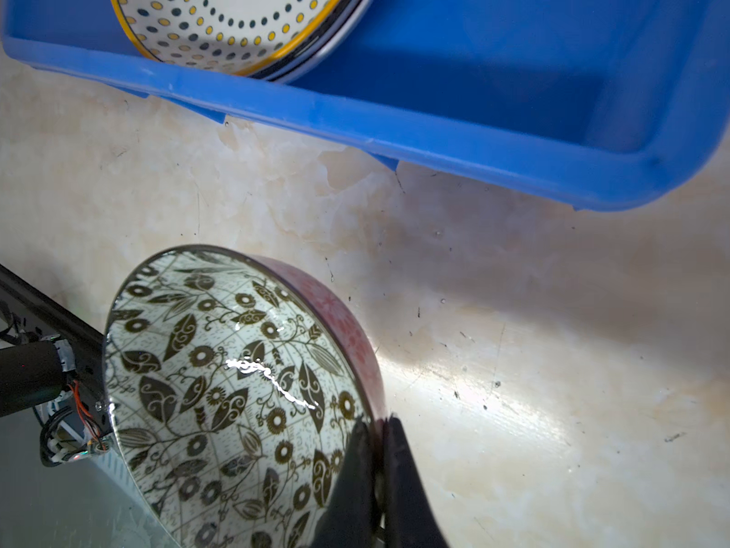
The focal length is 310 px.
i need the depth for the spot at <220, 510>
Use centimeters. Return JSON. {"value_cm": 13.4}
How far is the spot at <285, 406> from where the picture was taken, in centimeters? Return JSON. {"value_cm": 15.3}
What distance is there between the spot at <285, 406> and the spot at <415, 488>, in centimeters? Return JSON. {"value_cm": 10.0}
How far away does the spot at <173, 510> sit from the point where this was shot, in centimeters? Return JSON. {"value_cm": 13.1}
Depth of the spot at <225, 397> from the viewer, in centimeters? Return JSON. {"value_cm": 15.0}
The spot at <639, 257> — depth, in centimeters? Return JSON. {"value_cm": 14.7}
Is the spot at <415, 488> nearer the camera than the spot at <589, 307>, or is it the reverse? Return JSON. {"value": "spot at <415, 488>"}
